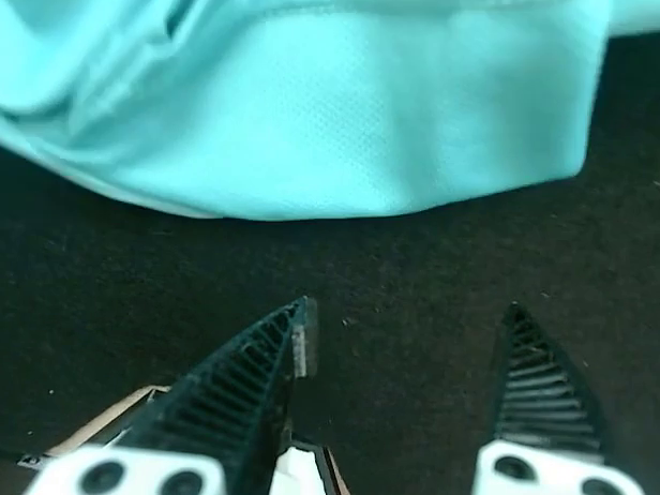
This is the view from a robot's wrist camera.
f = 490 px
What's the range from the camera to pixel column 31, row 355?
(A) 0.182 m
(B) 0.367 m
A
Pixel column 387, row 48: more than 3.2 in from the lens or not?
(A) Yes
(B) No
A
